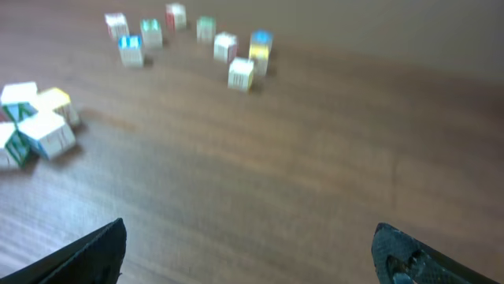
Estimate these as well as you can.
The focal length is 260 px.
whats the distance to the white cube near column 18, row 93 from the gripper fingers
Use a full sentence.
Right now, the white cube near column 18, row 93 is 319 millimetres from the gripper tips.
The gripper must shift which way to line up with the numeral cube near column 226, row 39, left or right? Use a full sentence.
Horizontally, the numeral cube near column 226, row 39 is offset from the gripper to the left.
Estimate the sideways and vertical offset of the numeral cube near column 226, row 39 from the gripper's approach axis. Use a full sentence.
Aligning the claw with the numeral cube near column 226, row 39 in the gripper's own frame takes 42 millimetres to the left and 48 millimetres up.
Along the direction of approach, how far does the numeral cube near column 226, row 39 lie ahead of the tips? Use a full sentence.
The axial distance from the jaws to the numeral cube near column 226, row 39 is 386 millimetres.
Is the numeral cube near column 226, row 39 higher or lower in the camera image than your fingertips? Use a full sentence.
In the camera image, the numeral cube near column 226, row 39 appears higher than the fingertips.
